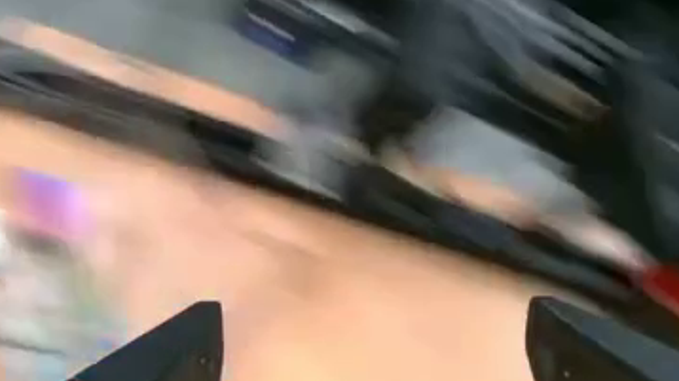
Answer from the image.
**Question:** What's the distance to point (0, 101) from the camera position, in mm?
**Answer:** Maybe 505 millimeters.

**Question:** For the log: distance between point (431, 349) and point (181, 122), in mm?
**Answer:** The distance is about 305 millimeters.

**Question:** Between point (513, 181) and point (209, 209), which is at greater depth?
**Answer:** It's point (513, 181).

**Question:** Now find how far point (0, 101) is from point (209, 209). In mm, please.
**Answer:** Estimated: 200 millimeters.

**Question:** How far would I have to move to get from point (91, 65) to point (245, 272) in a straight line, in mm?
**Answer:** My estimate is 288 millimeters.

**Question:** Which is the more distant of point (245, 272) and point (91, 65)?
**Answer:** Probably point (91, 65).

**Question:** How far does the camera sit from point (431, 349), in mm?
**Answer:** 459 millimeters.

